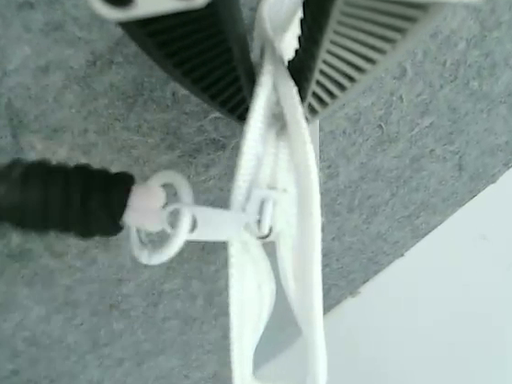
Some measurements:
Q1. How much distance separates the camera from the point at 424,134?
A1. approximately 34.5cm

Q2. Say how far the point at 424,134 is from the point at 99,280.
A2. approximately 28.0cm

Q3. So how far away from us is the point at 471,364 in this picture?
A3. approximately 37.1cm

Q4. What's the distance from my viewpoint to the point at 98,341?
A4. approximately 33.2cm

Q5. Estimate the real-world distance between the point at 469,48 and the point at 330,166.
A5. approximately 13.4cm

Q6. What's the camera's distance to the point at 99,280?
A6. approximately 30.3cm

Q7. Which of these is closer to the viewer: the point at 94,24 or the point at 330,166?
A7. the point at 94,24

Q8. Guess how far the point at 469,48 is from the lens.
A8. approximately 31.6cm

